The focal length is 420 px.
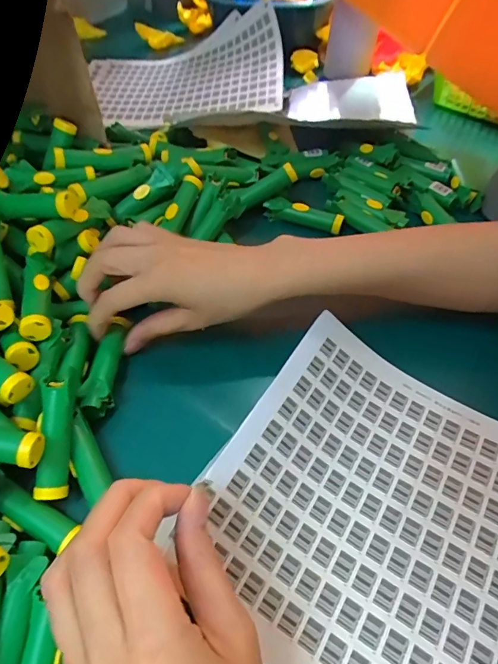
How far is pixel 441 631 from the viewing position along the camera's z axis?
0.741 ft

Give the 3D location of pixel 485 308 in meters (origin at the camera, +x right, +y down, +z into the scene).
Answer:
(0.175, -0.017, 0.317)

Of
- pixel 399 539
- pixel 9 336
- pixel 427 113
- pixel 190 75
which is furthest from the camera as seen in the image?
pixel 190 75

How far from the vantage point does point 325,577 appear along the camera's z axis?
24.1 centimetres

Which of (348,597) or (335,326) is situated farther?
(335,326)

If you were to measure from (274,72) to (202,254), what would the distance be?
1.285 feet

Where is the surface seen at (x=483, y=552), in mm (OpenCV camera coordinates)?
(137, 129, 249)

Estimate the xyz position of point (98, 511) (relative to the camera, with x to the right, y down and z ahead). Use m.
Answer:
(-0.065, 0.078, 0.179)

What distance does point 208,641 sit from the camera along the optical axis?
169 millimetres

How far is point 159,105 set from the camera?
0.571 m

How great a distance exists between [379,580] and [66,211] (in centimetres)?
32.3

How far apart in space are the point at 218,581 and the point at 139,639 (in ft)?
0.143

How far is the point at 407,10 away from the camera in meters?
0.418

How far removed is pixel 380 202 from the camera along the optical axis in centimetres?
41.0

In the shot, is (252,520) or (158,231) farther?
(158,231)

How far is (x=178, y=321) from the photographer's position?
30.5 cm

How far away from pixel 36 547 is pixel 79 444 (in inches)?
2.39

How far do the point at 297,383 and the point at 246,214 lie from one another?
215 millimetres

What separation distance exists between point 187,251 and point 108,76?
0.504 meters

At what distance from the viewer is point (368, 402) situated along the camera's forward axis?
0.302 m

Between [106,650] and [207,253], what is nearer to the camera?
[106,650]

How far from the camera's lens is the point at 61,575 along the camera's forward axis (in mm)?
164

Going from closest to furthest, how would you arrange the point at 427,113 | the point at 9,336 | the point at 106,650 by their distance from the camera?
the point at 106,650, the point at 9,336, the point at 427,113
